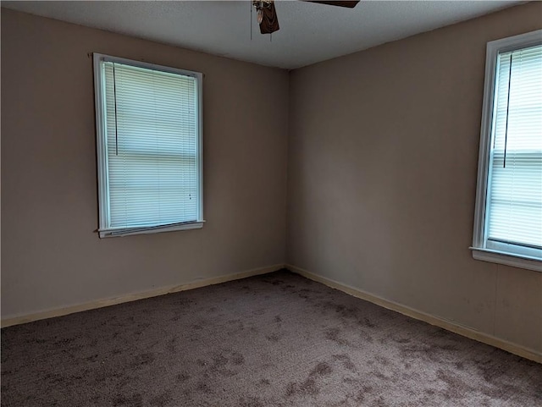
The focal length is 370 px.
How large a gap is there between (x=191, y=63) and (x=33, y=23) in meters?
1.35

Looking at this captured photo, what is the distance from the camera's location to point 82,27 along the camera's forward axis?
3090 millimetres

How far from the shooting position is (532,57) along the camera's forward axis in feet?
8.13

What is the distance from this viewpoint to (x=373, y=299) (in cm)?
358

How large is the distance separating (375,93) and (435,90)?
60 centimetres

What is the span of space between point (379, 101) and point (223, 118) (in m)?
1.64

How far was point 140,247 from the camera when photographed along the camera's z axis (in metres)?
3.55

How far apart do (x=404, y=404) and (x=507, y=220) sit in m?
1.53

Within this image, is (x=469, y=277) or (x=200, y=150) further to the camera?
(x=200, y=150)

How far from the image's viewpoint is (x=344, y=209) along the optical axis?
12.7 feet

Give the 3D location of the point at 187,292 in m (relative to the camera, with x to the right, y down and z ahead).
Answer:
(-0.86, 0.92, 3.79)

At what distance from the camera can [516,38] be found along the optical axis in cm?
252

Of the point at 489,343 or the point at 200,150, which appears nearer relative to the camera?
the point at 489,343

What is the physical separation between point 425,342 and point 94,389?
230 centimetres

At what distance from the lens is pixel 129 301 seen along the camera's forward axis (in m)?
3.50

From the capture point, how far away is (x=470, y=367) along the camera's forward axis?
2432 millimetres

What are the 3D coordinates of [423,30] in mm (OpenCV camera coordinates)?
(1259, -1430, 3008)

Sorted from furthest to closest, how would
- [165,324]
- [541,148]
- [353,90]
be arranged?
[353,90] > [165,324] > [541,148]

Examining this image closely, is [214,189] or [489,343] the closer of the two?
[489,343]

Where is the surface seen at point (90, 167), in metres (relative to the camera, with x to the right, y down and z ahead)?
(-1.59, -0.31, 3.20)

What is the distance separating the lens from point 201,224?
3904 millimetres

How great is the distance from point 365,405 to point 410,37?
9.45 feet

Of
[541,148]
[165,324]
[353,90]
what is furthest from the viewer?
[353,90]
